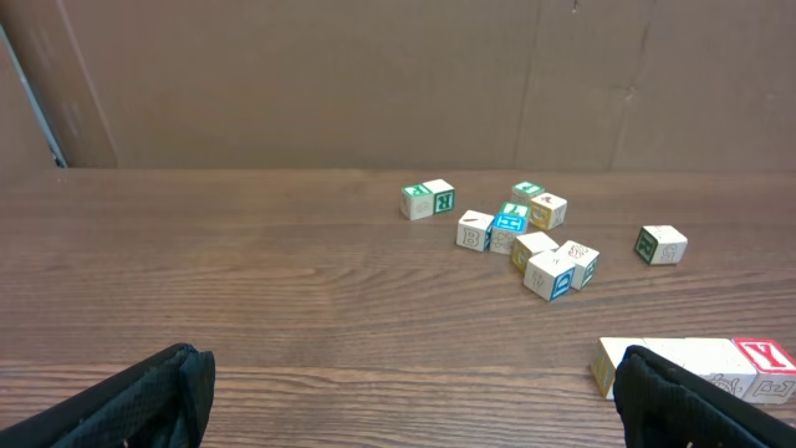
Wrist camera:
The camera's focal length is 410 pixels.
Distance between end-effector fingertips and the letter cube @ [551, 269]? That's about 284mm.
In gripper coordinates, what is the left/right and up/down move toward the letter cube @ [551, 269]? The in-plane displacement from the gripper axis to the letter cube @ [551, 269] amounts to 130mm right and 115mm down.
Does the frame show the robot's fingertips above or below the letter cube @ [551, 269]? In the frame, the robot's fingertips are below the letter cube @ [551, 269].
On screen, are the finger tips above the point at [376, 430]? Yes.
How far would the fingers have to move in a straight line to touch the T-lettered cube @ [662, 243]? The fingertips are 385mm from the T-lettered cube @ [662, 243].
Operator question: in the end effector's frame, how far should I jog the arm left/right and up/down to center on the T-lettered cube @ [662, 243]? The alignment correction needed for the T-lettered cube @ [662, 243] in the gripper's own frame is 252mm right and 113mm down.
